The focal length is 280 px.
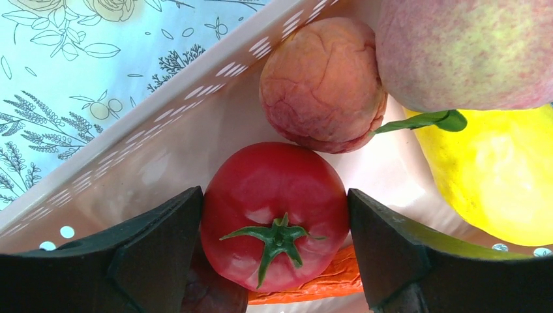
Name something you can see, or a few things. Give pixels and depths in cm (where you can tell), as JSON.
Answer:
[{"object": "red tomato", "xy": [274, 222], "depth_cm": 11.9}, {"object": "orange-red pepper", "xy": [306, 289]}, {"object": "wrinkly fruit", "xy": [322, 85], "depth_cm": 11.1}, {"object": "pink basket", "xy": [163, 163], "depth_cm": 18.4}, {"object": "big yellow fruit", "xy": [496, 177], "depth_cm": 13.9}]

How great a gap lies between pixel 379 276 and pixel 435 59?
0.077m

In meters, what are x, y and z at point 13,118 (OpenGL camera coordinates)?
(-0.166, 0.026, -0.174)

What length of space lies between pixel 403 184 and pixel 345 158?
0.152 ft

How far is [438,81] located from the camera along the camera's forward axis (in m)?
0.096

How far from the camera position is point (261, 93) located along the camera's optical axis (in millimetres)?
128

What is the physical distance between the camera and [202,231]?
136mm

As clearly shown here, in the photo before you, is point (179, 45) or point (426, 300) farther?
point (179, 45)

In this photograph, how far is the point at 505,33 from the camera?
7.7cm

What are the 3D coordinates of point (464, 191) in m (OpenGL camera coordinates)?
(0.101, -0.017, -0.150)

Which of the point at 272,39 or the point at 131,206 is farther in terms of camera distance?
the point at 131,206

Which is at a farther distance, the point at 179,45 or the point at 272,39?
the point at 179,45

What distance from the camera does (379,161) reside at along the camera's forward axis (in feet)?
0.617

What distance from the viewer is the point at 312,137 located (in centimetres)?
12.6

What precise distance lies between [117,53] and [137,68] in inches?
0.52

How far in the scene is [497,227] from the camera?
0.501 feet

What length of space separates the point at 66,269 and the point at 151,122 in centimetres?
6.6

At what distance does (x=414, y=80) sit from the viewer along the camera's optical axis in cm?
10.2
